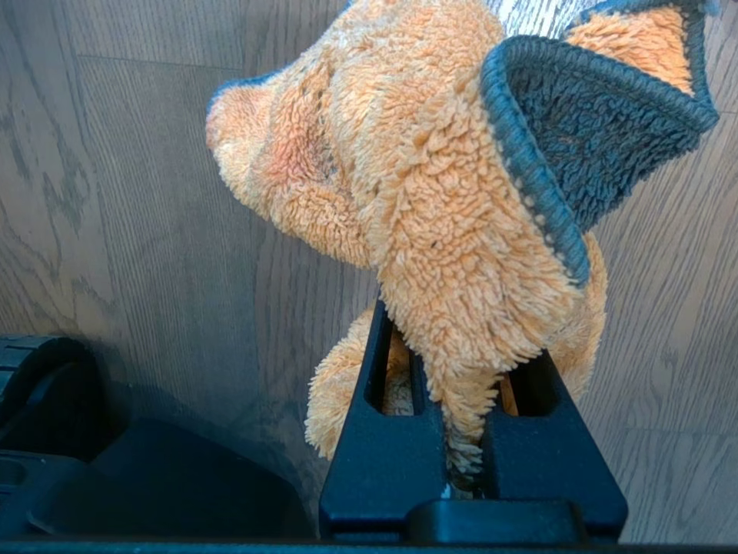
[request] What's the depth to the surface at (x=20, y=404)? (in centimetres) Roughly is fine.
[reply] 41 centimetres
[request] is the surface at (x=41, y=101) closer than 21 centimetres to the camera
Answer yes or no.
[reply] no
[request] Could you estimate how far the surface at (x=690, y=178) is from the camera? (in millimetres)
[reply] 358 millimetres
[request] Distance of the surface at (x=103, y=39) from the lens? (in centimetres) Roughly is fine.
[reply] 38 centimetres
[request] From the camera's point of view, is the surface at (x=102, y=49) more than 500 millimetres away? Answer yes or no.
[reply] no
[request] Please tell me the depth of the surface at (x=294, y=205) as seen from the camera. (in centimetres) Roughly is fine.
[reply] 13 centimetres
